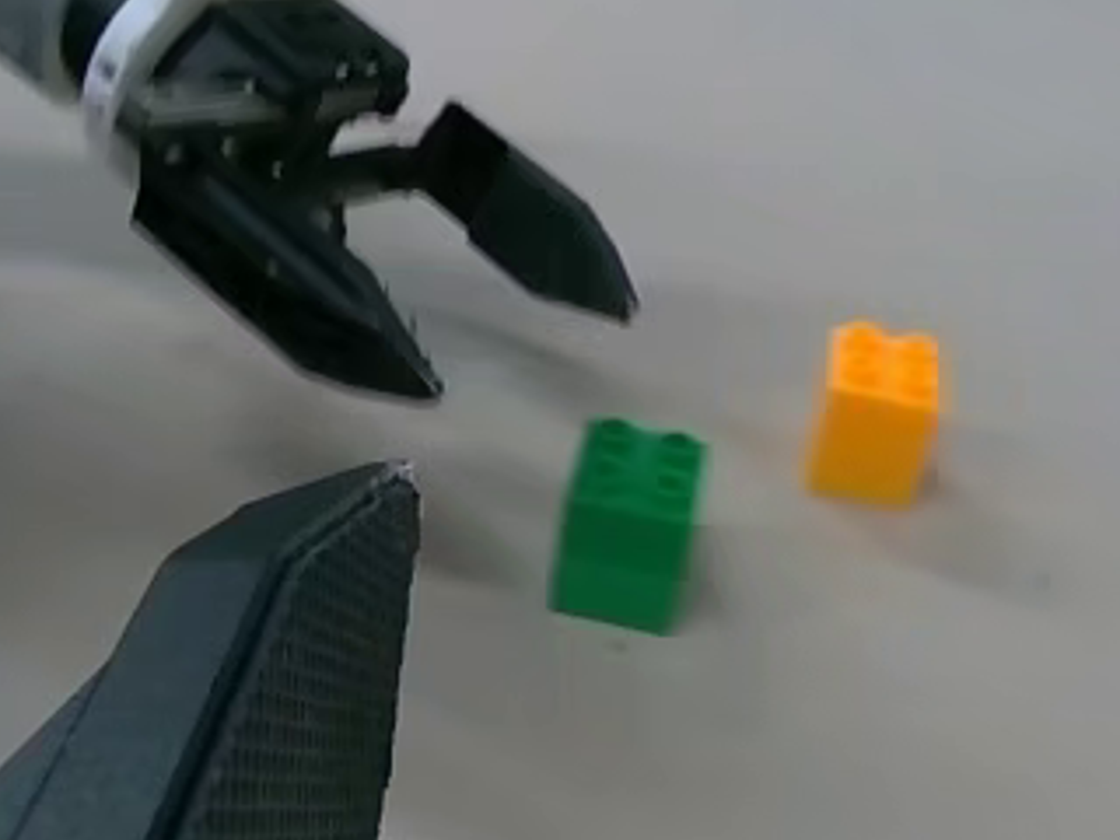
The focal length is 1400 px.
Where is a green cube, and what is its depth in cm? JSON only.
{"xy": [635, 530], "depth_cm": 31.5}
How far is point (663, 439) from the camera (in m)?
0.33
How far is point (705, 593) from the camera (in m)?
0.35
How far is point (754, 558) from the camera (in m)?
0.36
